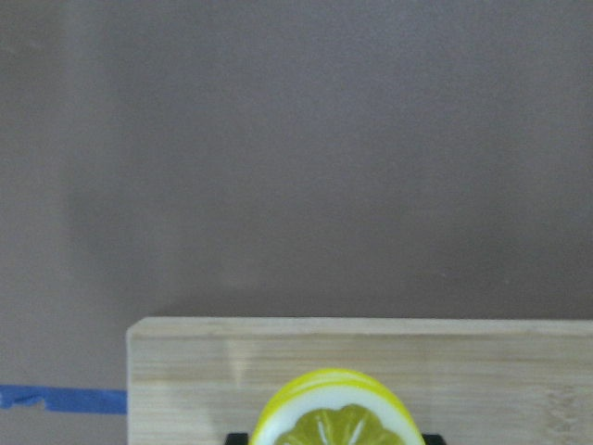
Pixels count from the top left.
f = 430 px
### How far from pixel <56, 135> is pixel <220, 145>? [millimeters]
67

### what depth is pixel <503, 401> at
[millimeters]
151

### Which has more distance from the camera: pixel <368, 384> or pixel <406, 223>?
pixel <406, 223>

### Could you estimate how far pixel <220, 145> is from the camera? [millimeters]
171

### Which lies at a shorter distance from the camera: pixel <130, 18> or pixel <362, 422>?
pixel <362, 422>

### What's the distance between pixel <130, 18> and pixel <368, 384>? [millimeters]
162

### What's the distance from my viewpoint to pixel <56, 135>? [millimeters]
173

